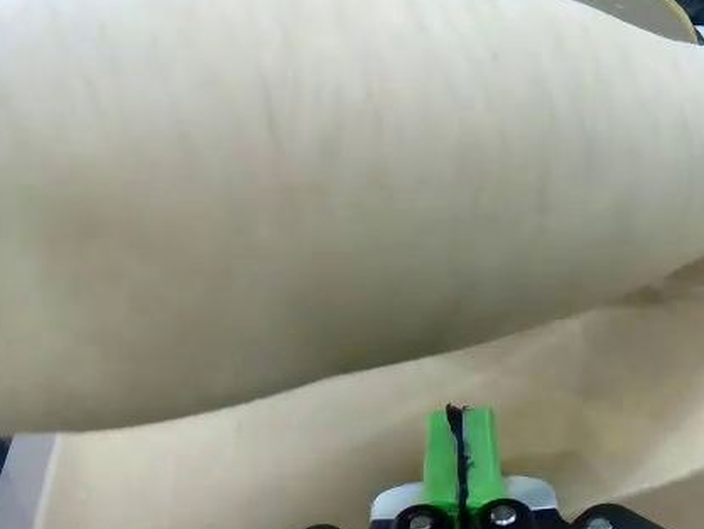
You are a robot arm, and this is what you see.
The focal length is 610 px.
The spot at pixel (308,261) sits 95 millimetres from the camera.
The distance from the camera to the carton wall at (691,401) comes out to 158 millimetres.
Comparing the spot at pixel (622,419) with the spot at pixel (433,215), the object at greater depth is the spot at pixel (622,419).
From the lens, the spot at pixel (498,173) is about 102 millimetres away.
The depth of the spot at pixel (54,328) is 85 millimetres.
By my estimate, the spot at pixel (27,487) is 321 millimetres from the camera.
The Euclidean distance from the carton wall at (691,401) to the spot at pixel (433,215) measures 114 millimetres.
